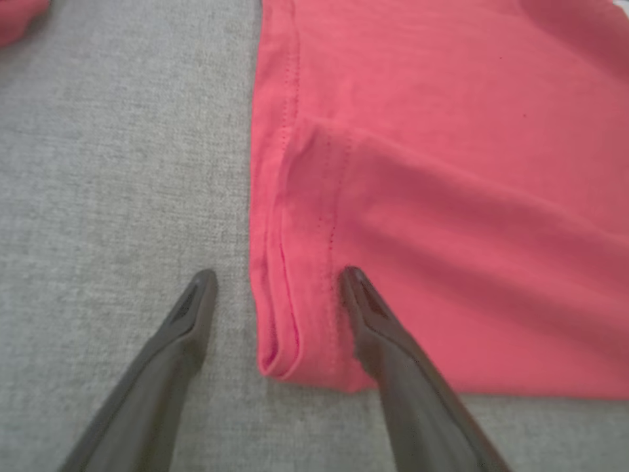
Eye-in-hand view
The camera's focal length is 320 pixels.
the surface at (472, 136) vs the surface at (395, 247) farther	the surface at (472, 136)
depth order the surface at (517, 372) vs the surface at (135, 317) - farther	the surface at (517, 372)
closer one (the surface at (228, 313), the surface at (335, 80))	the surface at (228, 313)
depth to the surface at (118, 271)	8.7cm
